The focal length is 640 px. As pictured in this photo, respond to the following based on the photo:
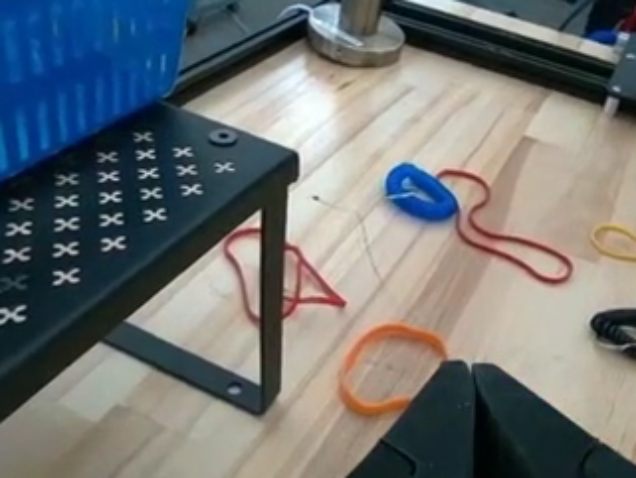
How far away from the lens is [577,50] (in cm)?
69.9

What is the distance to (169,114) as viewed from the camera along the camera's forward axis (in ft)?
0.781

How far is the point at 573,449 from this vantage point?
6.8cm

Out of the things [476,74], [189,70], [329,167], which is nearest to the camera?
[329,167]

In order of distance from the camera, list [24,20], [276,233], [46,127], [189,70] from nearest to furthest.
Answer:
1. [24,20]
2. [46,127]
3. [276,233]
4. [189,70]

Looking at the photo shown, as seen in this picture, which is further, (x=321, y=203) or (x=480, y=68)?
(x=480, y=68)

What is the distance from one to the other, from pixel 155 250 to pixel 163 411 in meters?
0.147

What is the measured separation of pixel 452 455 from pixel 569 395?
27.9 centimetres

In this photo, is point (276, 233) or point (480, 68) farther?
point (480, 68)

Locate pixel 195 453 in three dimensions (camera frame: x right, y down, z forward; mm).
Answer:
(-53, 93, 283)

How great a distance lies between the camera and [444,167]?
0.492 metres

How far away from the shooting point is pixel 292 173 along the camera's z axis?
0.742 ft

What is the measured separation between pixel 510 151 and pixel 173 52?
35.7cm

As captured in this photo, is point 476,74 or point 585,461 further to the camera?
point 476,74

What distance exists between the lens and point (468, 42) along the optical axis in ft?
2.157

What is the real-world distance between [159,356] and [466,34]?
1.727 ft

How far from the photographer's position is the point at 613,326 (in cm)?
35.0

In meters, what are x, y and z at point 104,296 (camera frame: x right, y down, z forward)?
(-0.051, 0.014, 0.164)

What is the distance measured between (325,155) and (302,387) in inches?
8.83

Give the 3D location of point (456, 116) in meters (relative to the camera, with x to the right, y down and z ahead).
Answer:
(0.123, -0.108, 0.563)

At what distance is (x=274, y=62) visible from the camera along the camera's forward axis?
2.040 feet

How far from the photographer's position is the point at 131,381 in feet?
1.030

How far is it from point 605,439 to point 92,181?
0.254 metres
